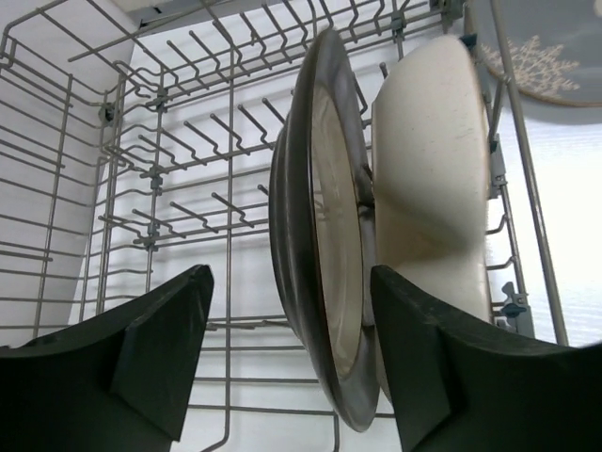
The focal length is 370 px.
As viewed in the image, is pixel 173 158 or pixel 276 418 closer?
pixel 276 418

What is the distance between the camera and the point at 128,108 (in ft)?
1.63

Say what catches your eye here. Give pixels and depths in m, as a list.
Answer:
- cream sectioned plate (433, 206): 0.123 m

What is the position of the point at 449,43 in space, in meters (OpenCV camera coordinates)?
(0.057, -0.073, 0.142)

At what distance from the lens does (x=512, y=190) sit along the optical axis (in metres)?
0.33

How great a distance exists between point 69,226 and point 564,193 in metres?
0.54

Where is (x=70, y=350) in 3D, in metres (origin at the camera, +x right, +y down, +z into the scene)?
(-0.041, 0.021, 0.063)

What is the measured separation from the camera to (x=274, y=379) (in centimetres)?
34.9

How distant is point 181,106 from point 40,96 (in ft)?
0.55

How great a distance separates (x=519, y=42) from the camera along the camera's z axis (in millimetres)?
346

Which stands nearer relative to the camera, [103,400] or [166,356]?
[103,400]

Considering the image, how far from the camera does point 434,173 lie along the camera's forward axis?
4.80 inches

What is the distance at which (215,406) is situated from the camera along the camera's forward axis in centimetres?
36.4

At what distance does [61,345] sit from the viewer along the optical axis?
70 millimetres

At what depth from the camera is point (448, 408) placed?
0.07 metres

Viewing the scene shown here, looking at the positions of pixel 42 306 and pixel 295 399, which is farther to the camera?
pixel 42 306

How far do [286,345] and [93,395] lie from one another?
30.2 centimetres

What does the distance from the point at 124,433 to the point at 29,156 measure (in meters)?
0.46
